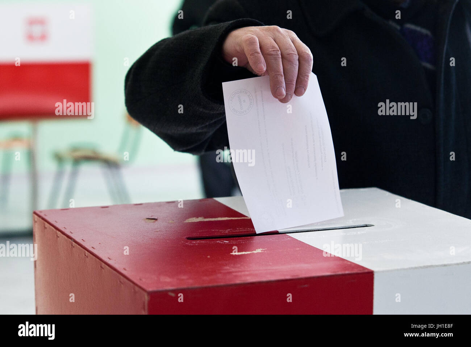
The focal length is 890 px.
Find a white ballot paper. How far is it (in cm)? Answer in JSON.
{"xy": [281, 154], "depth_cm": 128.8}
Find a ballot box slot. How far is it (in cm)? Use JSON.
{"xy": [278, 232], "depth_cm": 128.1}
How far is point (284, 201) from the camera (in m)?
1.30
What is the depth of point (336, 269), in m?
1.09
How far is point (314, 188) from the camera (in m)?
1.34
